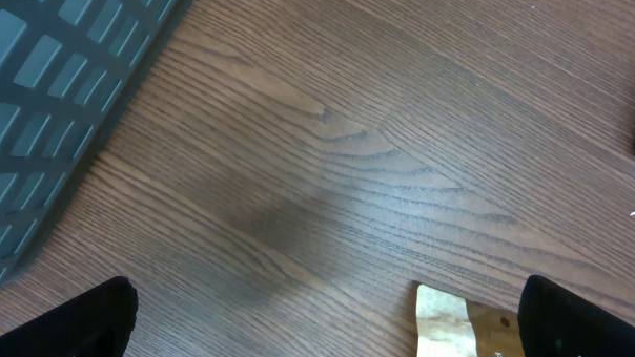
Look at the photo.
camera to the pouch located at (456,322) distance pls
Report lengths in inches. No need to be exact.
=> ~11 inches
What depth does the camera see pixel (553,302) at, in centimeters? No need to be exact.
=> ~8 centimeters
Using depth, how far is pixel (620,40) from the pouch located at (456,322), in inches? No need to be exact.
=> ~11 inches
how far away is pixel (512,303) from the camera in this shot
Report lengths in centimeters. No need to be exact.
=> ~29 centimeters
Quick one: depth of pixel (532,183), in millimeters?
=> ~290 millimeters
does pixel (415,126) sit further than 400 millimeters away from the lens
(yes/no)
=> no
